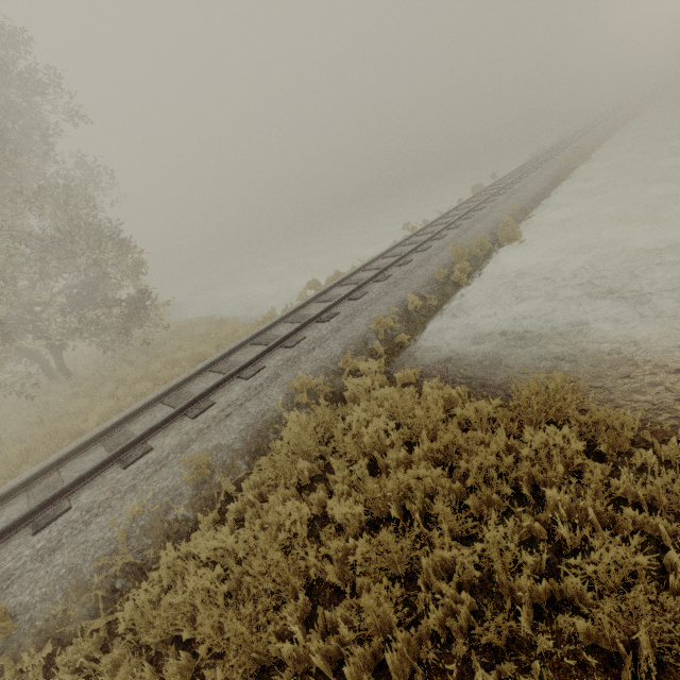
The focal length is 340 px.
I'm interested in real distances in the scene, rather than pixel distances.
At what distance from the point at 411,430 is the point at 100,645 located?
4.58 m

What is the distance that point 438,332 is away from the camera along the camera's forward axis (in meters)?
8.34

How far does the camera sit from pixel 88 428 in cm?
948

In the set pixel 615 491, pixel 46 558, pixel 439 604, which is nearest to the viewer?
pixel 439 604

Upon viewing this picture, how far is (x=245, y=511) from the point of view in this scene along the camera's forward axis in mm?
5090

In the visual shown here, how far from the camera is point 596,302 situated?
7199mm

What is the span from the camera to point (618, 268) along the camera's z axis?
838cm

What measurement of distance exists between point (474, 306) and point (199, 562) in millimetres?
8074

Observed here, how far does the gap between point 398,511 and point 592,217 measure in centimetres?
1467

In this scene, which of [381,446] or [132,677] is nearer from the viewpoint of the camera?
[132,677]

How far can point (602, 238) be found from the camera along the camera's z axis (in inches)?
422

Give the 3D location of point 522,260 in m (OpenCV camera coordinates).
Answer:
(6.04, -2.62, 11.27)

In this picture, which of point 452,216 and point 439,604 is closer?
point 439,604

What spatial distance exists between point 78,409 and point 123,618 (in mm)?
10272

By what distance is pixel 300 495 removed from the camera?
5062 mm

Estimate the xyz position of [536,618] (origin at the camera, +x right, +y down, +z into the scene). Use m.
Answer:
(1.67, 2.38, 2.90)

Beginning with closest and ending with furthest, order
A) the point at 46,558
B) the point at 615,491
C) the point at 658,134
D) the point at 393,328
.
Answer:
the point at 615,491, the point at 46,558, the point at 393,328, the point at 658,134

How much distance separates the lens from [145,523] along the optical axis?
4992mm

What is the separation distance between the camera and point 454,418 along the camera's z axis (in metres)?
4.95

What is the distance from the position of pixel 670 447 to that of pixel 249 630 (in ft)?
15.4

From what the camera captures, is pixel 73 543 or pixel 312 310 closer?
pixel 73 543

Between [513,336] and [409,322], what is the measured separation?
8.34ft
